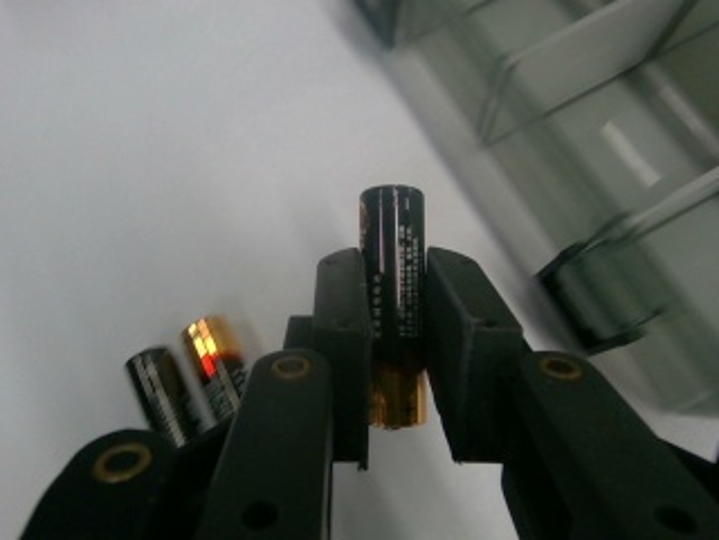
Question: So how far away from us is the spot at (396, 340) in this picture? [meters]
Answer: approx. 0.095 m

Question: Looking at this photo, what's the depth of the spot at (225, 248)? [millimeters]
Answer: approx. 159 mm

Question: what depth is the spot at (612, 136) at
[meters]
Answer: approx. 0.157 m

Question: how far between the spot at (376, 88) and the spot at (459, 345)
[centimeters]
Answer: approx. 12.0 cm

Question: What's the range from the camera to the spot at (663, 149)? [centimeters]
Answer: approx. 15.5 cm

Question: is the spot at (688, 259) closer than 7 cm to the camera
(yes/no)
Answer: no

